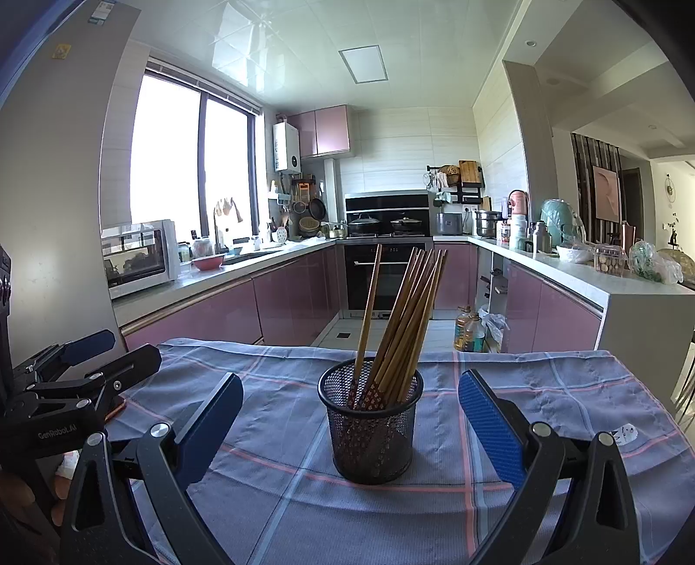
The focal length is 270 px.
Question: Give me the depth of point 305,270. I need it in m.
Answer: 1.855 m

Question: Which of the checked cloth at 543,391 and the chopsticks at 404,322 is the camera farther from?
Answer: the checked cloth

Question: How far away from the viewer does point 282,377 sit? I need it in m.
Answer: 0.387 m

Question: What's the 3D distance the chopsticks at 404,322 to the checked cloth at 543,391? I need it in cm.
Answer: 24.0 cm

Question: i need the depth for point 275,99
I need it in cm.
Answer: 198.6 cm

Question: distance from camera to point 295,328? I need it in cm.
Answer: 168.5 cm

